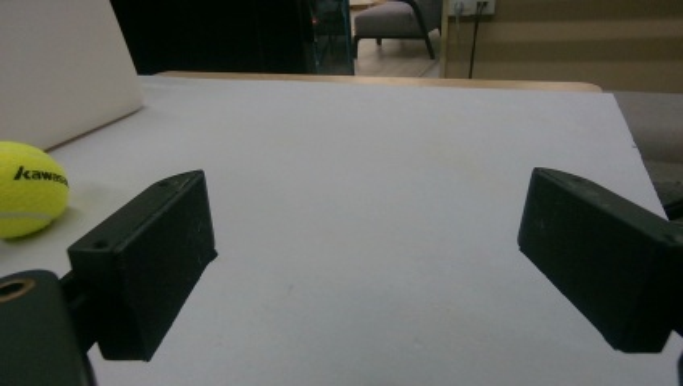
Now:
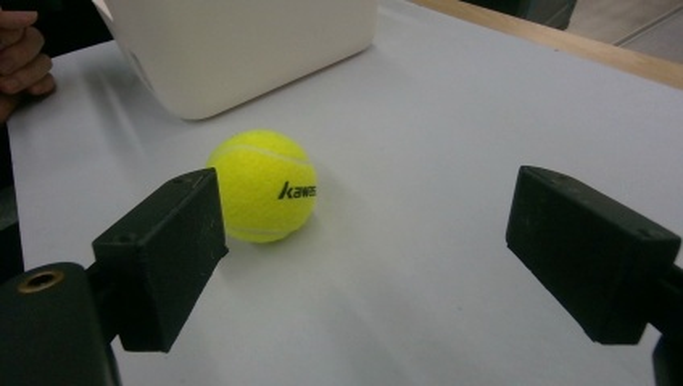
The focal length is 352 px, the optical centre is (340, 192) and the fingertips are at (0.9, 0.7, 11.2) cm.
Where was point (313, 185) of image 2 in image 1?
[57, 173]
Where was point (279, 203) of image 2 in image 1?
[16, 183]
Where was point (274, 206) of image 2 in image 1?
[11, 186]
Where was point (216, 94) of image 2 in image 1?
out of view
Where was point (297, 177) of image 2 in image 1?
[34, 164]
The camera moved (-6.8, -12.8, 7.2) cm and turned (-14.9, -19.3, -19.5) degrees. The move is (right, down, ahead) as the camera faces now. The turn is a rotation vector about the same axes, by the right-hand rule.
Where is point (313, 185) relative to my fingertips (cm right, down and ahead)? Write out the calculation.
In image 1: (57, 173)
Lens distortion: small
Corrected for the turn = (57, 173) rotated by (14.9, 19.3, 19.5) degrees = (234, 24)
Shift in y = 24 - 185 = -161 px
Pixels from centre = 24 - 192 = -168 px
Depth = (focal length × move down - pixels from centre × move ahead) / shift = (352 × (-12.8) - (-168) × 7.2) / (-161) = (-4505.6 - (-1209.6)) / (-161) = -3296 / (-161) = 20.5 cm
Right of the camera = (x - centre x) × depth / focal length = (313 - 340) × 20.5 / 352 = -1.6 cm
Down from the camera = (y - centre y) × depth / focal length = (185 - 192) × 20.5 / 352 = -0.4 cm
Offset = (right, down, depth) - fingertips = (-1.6, -0.4, 20.5) - (0.9, 0.7, 11.2) = (-2.5, -1.1, 9.3) cm
Between the fingers? no
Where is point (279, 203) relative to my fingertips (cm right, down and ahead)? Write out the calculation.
In image 1: (16, 183)
Lens distortion: small
Corrected for the turn = (16, 183) rotated by (14.9, 19.3, 19.5) degrees = (204, 24)
Shift in y = 24 - 203 = -179 px
Pixels from centre = 24 - 192 = -168 px
Depth = (focal length × move down - pixels from centre × move ahead) / shift = (352 × (-12.8) - (-168) × 7.2) / (-179) = (-4505.6 - (-1209.6)) / (-179) = -3296 / (-179) = 18.4 cm
Right of the camera = (x - centre x) × depth / focal length = (279 - 340) × 18.4 / 352 = -3.2 cm
Down from the camera = (y - centre y) × depth / focal length = (203 - 192) × 18.4 / 352 = 0.6 cm
Offset = (right, down, depth) - fingertips = (-3.2, 0.6, 18.4) - (0.9, 0.7, 11.2) = (-4.1, -0.1, 7.2) cm
Between the fingers? no
